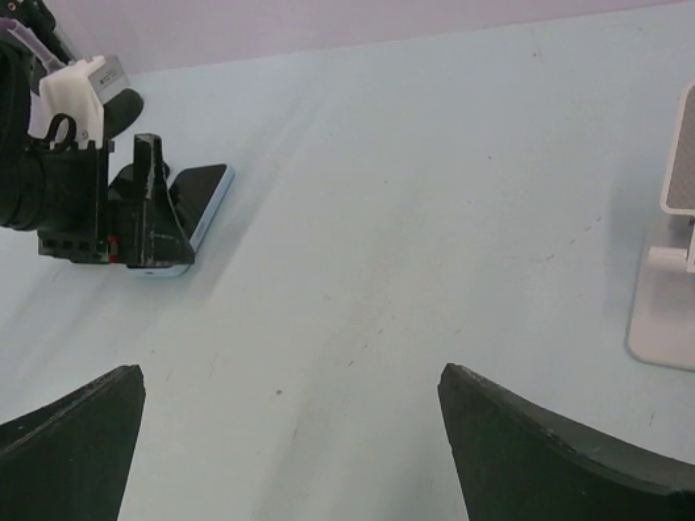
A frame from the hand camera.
[request] in this photo, which way does the phone at (x=204, y=201) have to slide to end up at the stand at (x=673, y=250): right or left?
[reply] right
[request] Is the stand at (x=673, y=250) closer to the camera than the phone at (x=204, y=201)? Answer closer if so, farther if not.
[reply] closer
